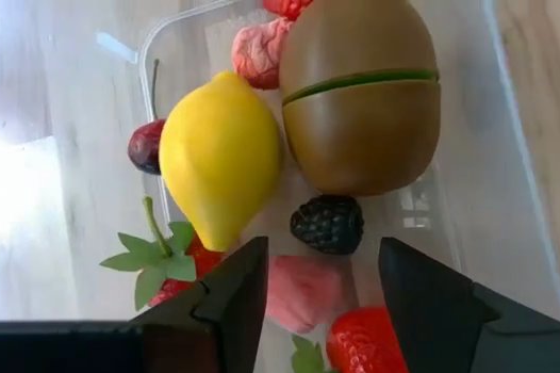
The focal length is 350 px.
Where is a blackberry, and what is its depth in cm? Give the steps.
Position in the image: (326, 222)
Opposite edges: (291, 224), (363, 224)
Apparent size = 363 - 291 = 72 px
Physical size ≈ 2.6 cm
Distance from the camera = focal length · physical size / apparent size = 350 · 2.6 / 72 = 12.6 cm
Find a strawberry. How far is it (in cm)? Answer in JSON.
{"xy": [362, 345], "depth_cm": 12.0}
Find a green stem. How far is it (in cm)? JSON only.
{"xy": [163, 245], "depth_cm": 14.9}
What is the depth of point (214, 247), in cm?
12.2
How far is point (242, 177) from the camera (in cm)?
11.4
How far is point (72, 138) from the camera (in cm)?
16.5
